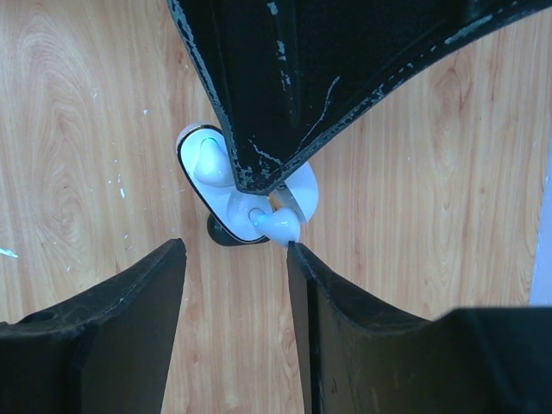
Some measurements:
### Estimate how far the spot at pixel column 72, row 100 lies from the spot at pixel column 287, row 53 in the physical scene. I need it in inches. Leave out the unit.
9.9

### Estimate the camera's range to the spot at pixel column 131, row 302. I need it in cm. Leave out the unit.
8.4

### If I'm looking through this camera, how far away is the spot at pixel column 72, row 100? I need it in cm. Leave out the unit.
27.9

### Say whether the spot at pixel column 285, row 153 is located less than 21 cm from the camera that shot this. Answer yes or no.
yes

